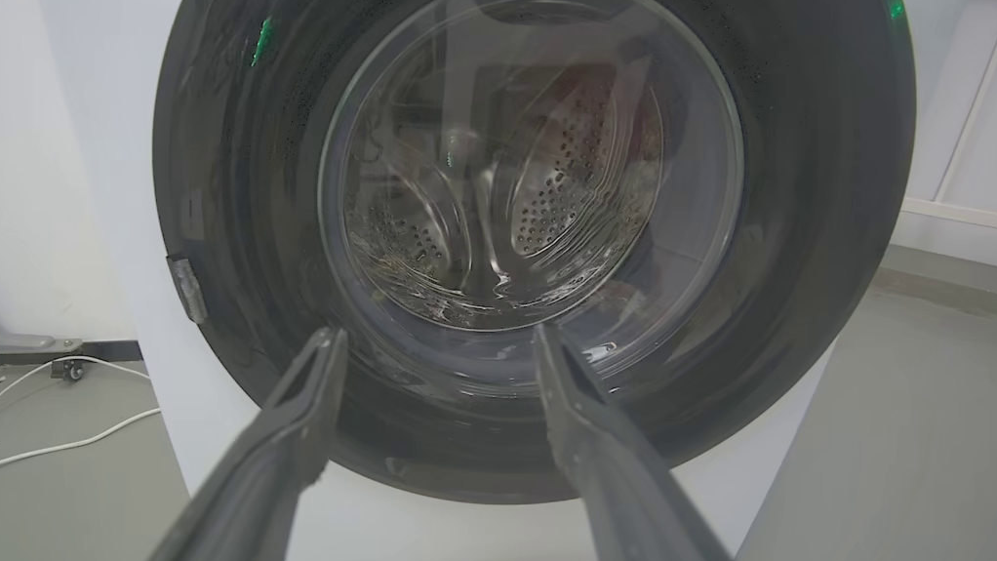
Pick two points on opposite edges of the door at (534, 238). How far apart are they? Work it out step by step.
Real size ~ 49.2 cm
Opposite edges: (163, 238), (889, 238)
Size in pixels = 889 - 163 = 726 px
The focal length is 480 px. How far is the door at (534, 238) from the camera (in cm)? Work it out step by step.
Depth = focal length * real size / size in pixels = 480 * 49.2 / 726 = 32.5 cm
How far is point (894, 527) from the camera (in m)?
0.666
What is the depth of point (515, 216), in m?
0.415
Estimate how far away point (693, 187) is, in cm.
37.2
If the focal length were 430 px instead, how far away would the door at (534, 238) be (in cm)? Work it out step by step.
Depth = focal length * real size / size in pixels = 430 * 49.2 / 726 = 29.1 cm
